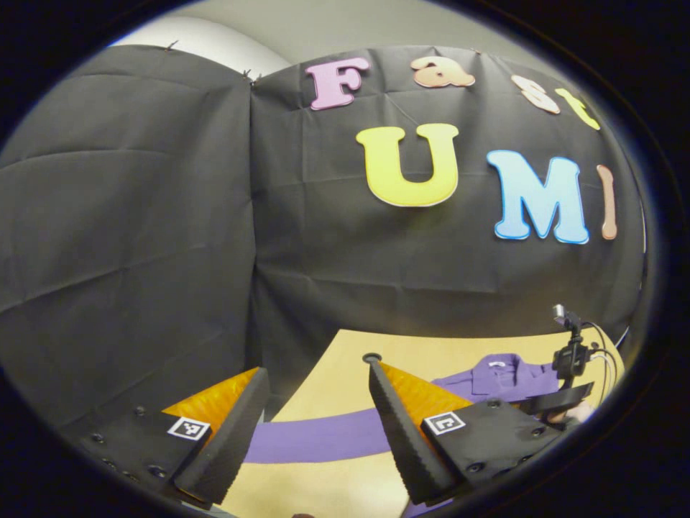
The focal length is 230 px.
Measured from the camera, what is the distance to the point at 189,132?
24.52 inches

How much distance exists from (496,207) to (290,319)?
1.020 metres

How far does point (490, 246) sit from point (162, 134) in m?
1.248

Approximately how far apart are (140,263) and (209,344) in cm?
48.1

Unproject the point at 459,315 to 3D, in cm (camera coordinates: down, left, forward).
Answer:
(22.9, -42.8, 74.9)

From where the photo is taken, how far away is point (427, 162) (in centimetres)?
73.7

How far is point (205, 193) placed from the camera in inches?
29.83

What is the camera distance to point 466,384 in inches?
18.78

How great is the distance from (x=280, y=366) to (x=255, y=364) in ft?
0.481

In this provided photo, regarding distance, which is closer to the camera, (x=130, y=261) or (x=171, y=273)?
(x=130, y=261)

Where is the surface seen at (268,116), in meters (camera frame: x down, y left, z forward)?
(-0.826, 0.357, 0.910)

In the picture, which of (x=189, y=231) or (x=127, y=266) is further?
(x=189, y=231)

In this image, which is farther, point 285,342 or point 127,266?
point 285,342

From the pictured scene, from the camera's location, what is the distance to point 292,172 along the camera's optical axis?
917 mm

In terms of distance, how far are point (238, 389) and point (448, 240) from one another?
0.778 m

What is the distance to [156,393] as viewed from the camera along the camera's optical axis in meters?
0.472

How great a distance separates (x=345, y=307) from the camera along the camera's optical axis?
3.005 ft

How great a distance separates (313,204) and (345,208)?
139mm

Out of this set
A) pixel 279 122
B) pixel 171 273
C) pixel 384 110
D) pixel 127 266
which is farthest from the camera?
pixel 279 122

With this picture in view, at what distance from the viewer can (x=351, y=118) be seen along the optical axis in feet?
2.615

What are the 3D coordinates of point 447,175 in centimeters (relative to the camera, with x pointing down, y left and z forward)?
(-33.2, -37.2, 71.0)

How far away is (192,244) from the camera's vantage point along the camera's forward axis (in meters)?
0.722

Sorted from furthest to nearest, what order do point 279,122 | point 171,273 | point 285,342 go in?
point 285,342
point 279,122
point 171,273
